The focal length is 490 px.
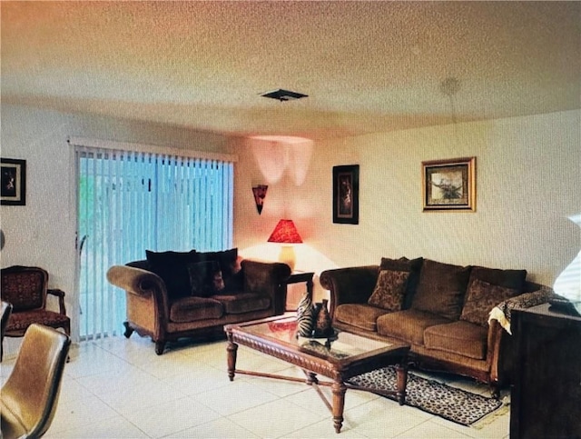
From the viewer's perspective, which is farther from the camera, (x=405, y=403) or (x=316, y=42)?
(x=405, y=403)

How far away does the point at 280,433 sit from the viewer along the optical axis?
9.03 feet

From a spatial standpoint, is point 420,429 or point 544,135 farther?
point 544,135

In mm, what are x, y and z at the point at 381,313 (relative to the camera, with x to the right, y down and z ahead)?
(782, 802, 4168)

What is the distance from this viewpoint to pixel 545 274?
12.8 feet

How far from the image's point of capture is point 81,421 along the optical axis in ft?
9.36

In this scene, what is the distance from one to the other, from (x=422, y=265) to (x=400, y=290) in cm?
37

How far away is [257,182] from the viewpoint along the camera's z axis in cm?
589

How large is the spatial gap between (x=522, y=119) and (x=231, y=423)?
327cm

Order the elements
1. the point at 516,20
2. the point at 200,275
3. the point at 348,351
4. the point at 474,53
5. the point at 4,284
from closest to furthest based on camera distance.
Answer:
the point at 516,20 < the point at 474,53 < the point at 348,351 < the point at 4,284 < the point at 200,275

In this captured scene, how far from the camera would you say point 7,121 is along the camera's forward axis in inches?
159

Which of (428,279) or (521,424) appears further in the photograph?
(428,279)

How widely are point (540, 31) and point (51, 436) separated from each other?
3227mm

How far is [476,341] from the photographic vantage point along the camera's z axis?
3418 mm

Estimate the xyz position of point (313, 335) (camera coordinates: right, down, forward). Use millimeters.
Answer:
(160, 803, 3361)

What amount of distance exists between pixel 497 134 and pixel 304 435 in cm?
299

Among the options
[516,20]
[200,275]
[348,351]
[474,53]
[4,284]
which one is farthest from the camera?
[200,275]

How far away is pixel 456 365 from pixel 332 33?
2.50m

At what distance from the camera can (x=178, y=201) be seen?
5121 mm

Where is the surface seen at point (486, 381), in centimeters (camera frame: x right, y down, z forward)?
(135, 112, 336)

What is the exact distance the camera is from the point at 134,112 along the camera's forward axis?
14.1ft

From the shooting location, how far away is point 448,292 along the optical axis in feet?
13.5

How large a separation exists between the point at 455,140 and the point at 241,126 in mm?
2076
